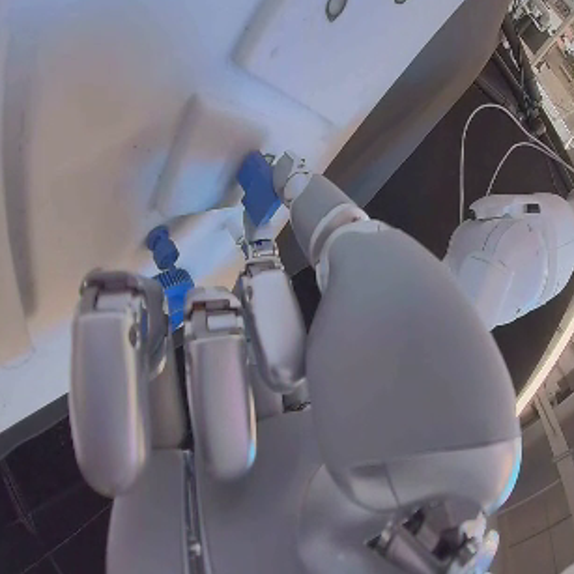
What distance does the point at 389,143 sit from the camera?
321mm

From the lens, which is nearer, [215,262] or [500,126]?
[215,262]

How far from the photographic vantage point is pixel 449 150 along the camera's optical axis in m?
0.493

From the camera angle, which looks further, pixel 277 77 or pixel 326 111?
pixel 326 111

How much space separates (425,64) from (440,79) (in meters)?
0.098

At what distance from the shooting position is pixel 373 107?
0.191 m

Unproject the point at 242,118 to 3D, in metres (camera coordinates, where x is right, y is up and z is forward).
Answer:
(-0.022, 0.062, 0.106)

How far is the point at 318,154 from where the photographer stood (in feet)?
0.627

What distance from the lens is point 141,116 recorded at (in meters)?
0.075

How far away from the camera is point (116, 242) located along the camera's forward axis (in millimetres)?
111

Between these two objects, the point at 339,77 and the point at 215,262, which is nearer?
the point at 339,77

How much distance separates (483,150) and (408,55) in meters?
0.506

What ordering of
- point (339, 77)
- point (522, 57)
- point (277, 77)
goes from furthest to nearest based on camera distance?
point (522, 57)
point (339, 77)
point (277, 77)

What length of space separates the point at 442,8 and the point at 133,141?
218 mm

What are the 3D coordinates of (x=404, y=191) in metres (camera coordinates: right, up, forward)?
(0.294, 0.191, 0.565)

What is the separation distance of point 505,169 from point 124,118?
0.731m

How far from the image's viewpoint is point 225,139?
10.8cm

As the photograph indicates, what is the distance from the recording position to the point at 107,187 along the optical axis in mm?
86

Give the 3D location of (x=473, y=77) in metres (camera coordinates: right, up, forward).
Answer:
(0.394, 0.361, 0.364)

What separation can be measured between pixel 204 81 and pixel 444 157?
0.622 m

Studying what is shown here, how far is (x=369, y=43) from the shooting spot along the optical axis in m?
0.112

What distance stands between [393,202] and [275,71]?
0.570 meters

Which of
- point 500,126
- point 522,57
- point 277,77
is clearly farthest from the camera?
point 500,126
